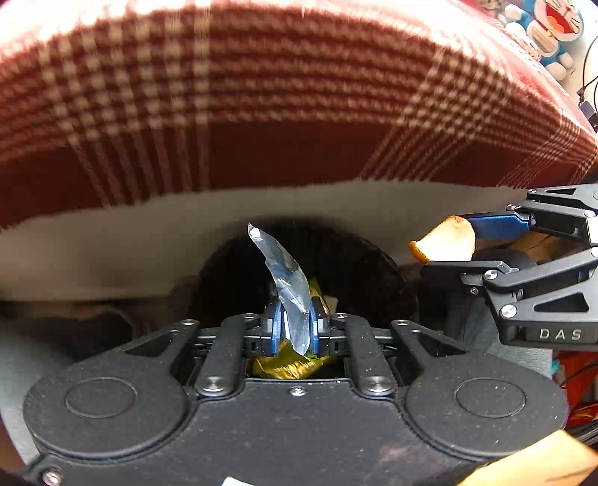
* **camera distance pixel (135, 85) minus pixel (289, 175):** -10.4 cm
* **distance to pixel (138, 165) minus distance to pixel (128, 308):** -42.1 cm
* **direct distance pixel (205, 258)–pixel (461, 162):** 39.6 cm
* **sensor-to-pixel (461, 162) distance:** 22.9 cm
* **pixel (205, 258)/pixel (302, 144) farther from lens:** pixel (205, 258)
